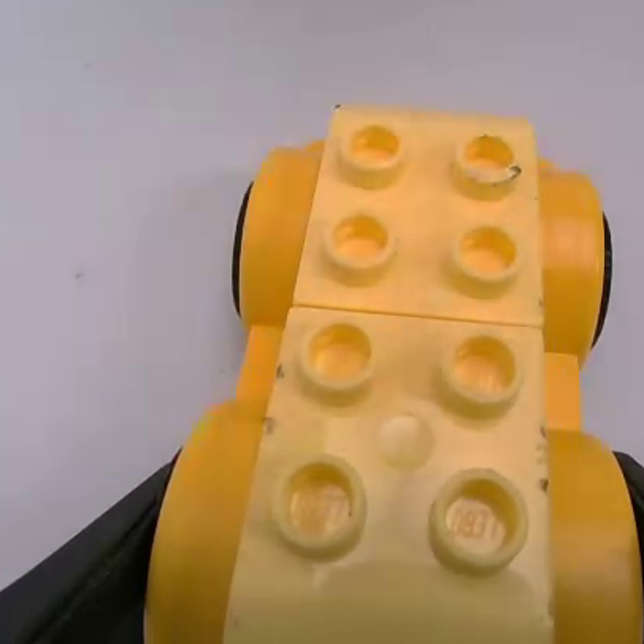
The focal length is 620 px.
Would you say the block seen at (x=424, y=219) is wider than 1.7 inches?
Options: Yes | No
No
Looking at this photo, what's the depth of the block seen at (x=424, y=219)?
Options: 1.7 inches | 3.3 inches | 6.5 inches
3.3 inches
